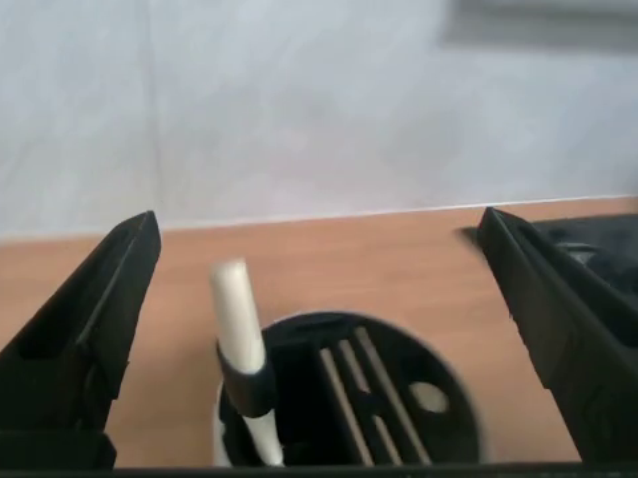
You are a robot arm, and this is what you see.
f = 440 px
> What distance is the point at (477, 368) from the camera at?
0.538 meters.
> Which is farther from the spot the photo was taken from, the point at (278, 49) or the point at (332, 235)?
The point at (332, 235).
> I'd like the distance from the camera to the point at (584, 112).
0.907 meters.
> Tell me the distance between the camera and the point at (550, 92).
0.843 meters.
